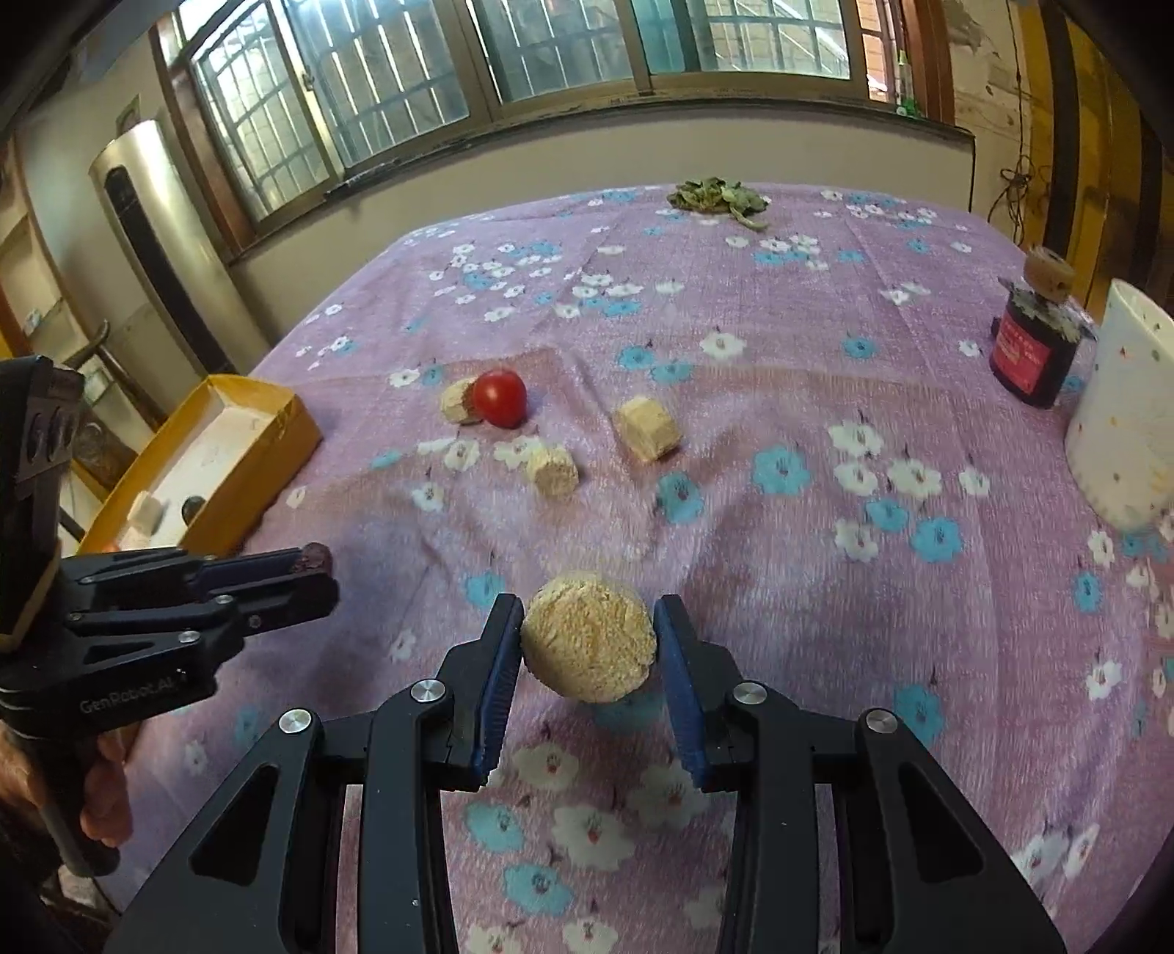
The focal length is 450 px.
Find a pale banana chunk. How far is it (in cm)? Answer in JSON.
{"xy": [590, 637], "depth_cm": 10.3}
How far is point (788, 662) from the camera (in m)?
0.131
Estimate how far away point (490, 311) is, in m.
0.339
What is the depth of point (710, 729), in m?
0.070
